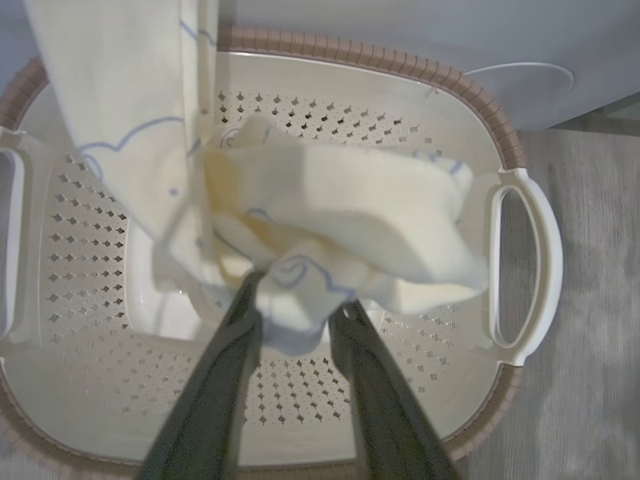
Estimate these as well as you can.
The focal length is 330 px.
Which of the basket at pixel (367,56) or the surface at (563,86) is the shorter distance from the camera? Not visible? Then just say unknown.
Answer: the basket at pixel (367,56)
What's the depth to the surface at (523,51)?
Answer: about 188 mm
